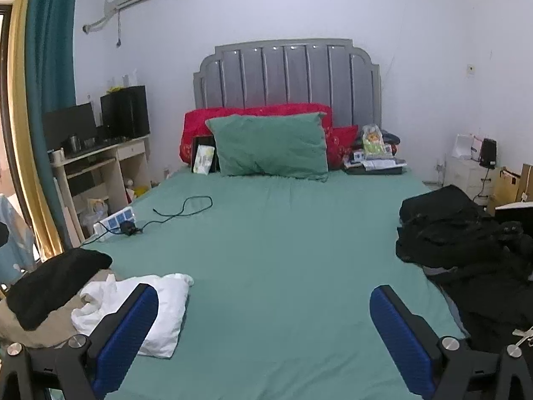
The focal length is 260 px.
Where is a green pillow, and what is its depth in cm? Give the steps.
Position in the image: (267, 145)
Edges: (266, 116), (267, 174)
Size in the image = √((267 − 266)² + (174 − 116)²) = 58 px
Real size ≈ 31.0 cm
Depth = focal length × real size / size in the image = 260 × 31.0 / 58 = 139.0 cm
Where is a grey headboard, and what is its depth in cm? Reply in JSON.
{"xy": [333, 73], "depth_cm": 161.8}
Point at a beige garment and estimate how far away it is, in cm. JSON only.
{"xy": [56, 328], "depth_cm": 37.9}
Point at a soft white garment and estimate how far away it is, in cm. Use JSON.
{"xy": [108, 295], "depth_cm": 50.9}
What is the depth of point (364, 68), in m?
1.556
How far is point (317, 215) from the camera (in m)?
0.907
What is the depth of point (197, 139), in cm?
152.9
